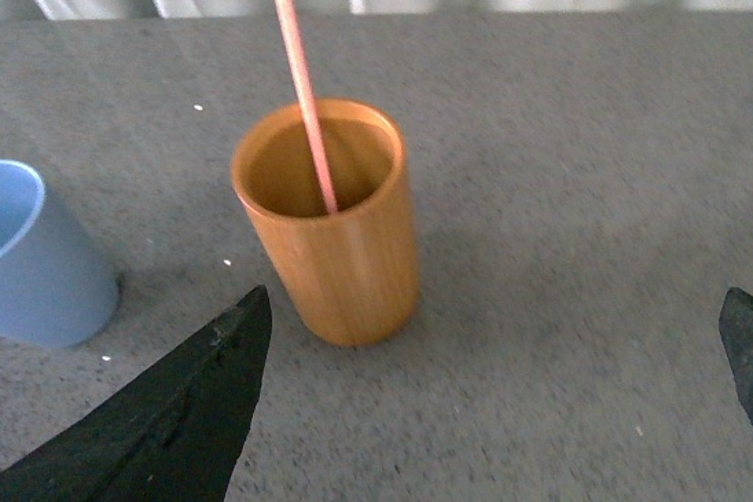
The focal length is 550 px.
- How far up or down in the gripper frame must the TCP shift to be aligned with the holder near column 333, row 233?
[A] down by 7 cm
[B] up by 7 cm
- A
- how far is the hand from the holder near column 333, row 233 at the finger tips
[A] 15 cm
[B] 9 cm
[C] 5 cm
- A
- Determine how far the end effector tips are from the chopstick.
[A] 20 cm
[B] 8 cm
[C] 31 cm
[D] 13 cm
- A
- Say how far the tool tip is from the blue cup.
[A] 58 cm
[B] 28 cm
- B
